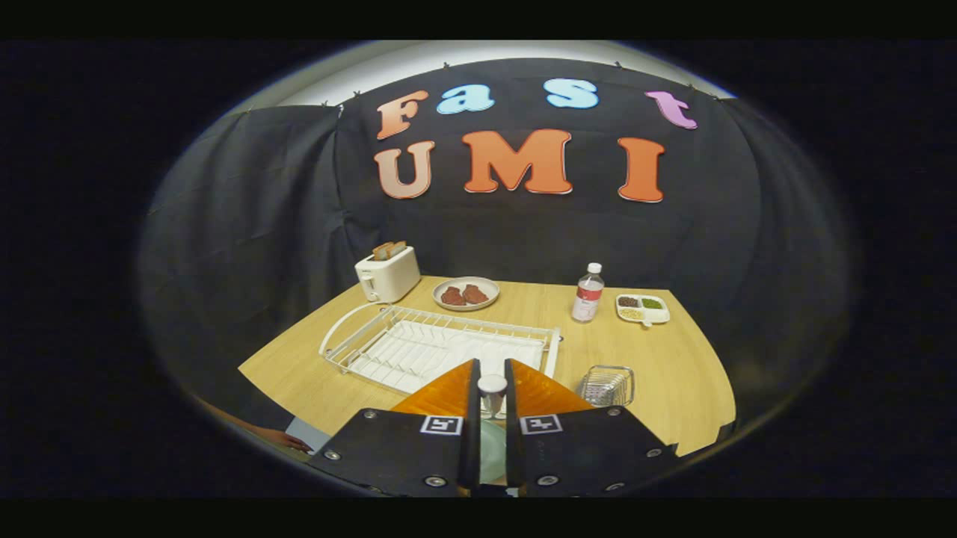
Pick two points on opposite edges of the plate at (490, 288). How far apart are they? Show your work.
Real size ≈ 19.7 cm
Edges: (433, 294), (498, 294)
Size in pixels = 498 - 433 = 65 px
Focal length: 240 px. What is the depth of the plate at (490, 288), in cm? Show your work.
Depth = focal length × real size / size in pixels = 240 × 19.7 / 65 = 72.7 cm
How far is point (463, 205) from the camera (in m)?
0.768
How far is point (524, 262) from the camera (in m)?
0.799
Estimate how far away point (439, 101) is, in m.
0.593
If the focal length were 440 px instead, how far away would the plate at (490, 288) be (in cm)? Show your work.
Depth = focal length × real size / size in pixels = 440 × 19.7 / 65 = 133.4 cm
